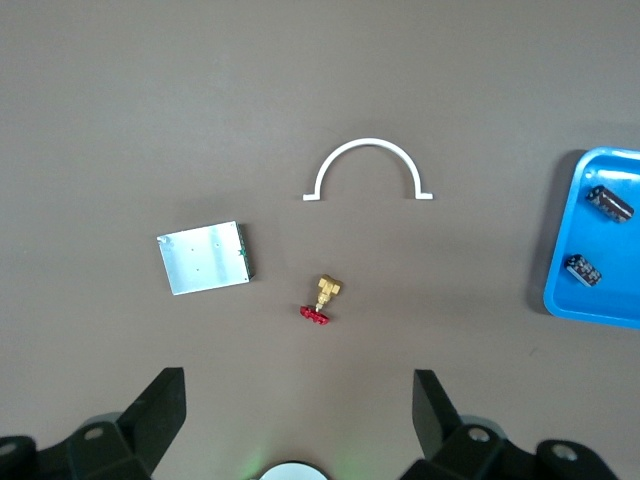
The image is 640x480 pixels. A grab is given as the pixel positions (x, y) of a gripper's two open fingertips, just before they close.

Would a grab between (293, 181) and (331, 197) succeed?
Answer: No

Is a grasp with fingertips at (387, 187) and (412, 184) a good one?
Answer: No

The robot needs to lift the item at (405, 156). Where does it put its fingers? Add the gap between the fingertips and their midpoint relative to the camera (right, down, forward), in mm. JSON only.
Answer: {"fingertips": [[366, 152], [367, 132]], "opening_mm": 29, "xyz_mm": [67, -157, 597]}

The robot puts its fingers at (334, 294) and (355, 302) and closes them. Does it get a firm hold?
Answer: No

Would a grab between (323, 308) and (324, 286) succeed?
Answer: No

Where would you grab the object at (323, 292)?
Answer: [[313, 293], [334, 302]]

